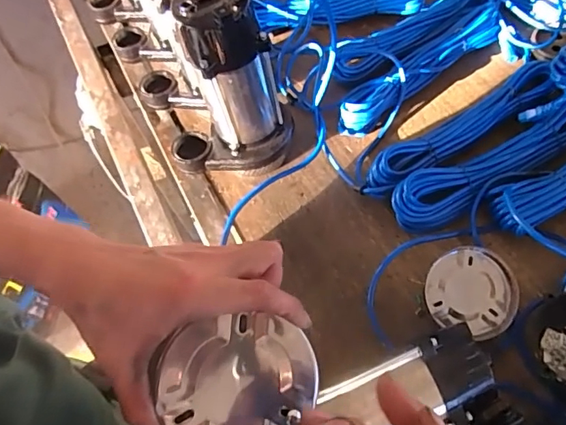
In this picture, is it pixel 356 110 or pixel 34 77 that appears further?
pixel 34 77

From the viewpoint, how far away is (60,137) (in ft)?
6.600

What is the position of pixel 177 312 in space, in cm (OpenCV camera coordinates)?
(-6.4, 6.2, 31.0)

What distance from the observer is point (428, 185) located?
2.008 feet

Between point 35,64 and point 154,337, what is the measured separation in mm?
2302

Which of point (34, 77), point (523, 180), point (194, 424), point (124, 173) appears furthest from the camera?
point (34, 77)

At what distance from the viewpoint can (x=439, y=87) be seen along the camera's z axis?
2.488ft

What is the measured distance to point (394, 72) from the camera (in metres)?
0.736

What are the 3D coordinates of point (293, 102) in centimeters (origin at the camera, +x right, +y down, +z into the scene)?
(2.1, -18.1, 78.1)

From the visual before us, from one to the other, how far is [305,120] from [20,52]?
80.42 inches

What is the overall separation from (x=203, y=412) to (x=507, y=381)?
372 millimetres

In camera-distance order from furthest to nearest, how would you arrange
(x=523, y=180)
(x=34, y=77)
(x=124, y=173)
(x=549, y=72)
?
1. (x=34, y=77)
2. (x=124, y=173)
3. (x=549, y=72)
4. (x=523, y=180)

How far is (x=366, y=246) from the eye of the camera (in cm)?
64.1

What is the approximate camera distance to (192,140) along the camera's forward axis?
695mm

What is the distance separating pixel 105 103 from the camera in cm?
84.0

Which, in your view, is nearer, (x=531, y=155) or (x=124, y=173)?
(x=531, y=155)

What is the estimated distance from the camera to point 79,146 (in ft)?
6.566

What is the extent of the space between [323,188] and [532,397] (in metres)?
0.378

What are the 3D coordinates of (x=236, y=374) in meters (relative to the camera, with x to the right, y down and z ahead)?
(-0.029, 0.106, 0.322)

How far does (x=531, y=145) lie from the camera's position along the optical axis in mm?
631

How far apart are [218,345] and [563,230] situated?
506mm

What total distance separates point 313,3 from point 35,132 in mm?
1617

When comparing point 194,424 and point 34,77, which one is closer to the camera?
point 194,424
